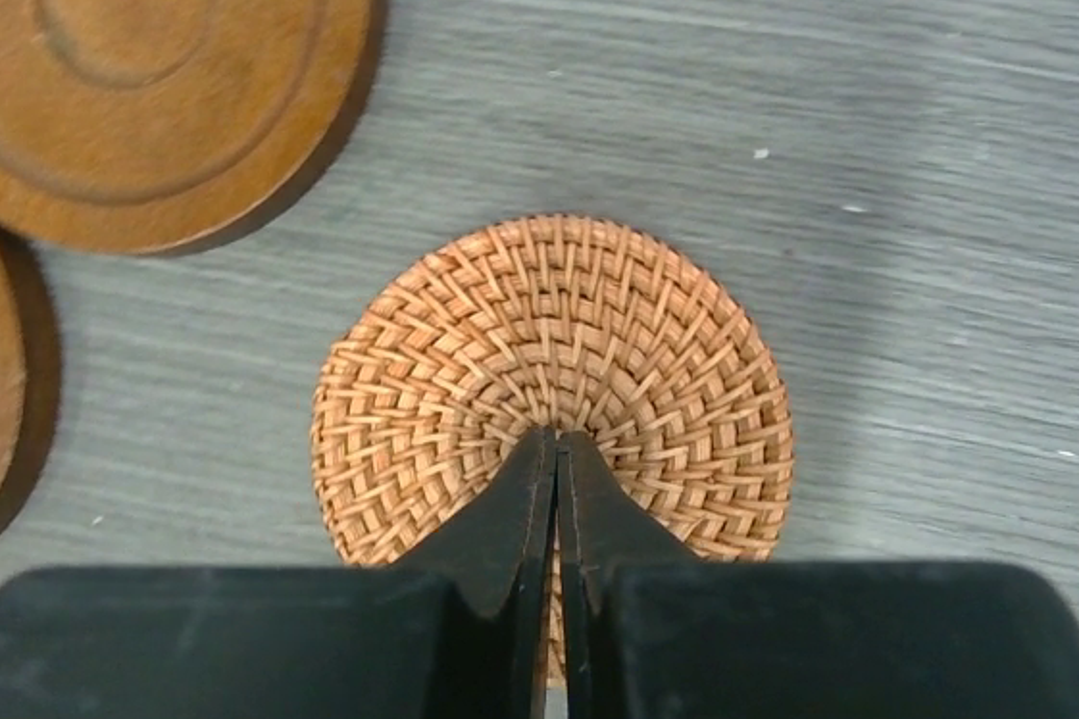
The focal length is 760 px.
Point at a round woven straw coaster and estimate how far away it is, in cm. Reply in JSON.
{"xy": [566, 323], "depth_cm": 14.6}
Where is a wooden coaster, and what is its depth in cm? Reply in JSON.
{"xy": [10, 343], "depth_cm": 15.8}
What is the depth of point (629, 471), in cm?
14.5
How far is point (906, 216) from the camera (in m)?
0.150
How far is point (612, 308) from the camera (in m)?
0.145
